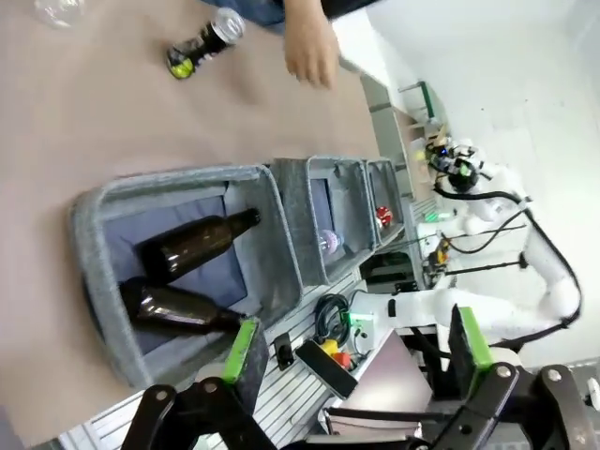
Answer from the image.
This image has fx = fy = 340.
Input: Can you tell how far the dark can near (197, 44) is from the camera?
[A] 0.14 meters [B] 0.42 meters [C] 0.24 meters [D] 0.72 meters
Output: [B] 0.42 meters
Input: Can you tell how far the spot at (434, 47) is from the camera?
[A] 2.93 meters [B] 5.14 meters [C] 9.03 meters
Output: [A] 2.93 meters
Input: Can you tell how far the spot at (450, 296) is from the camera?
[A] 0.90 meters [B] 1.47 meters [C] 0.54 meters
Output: [A] 0.90 meters
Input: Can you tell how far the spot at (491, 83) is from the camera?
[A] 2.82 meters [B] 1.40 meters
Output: [A] 2.82 meters
